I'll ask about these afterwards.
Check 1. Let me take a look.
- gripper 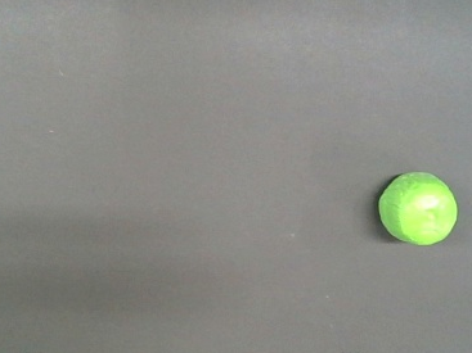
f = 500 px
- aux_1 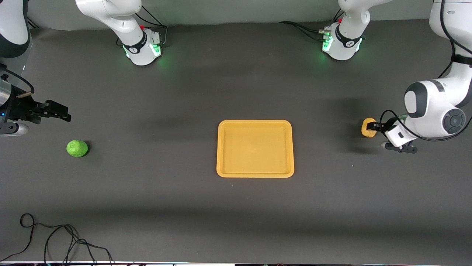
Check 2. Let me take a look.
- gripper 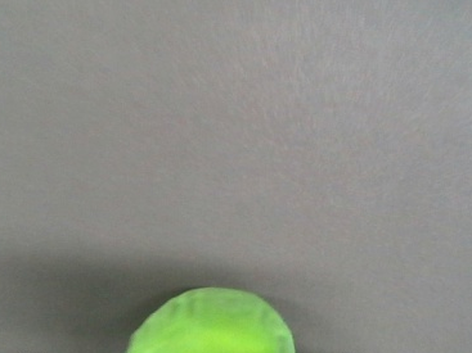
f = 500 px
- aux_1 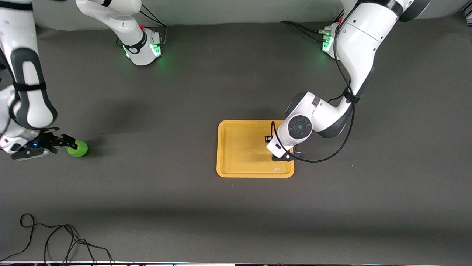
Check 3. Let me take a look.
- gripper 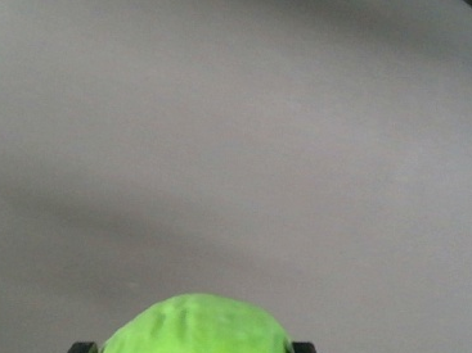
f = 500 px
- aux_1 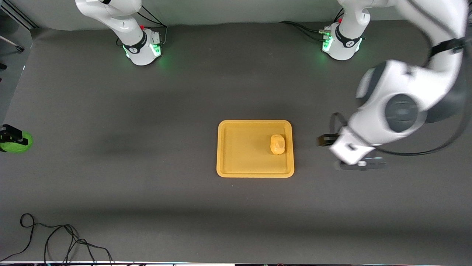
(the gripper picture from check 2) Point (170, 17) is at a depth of 8.9 inches.
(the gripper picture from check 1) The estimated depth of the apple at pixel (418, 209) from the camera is 19.4 inches.
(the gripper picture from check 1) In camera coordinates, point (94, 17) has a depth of 20.5 inches.
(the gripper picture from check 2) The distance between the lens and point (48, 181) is 8.9 inches.
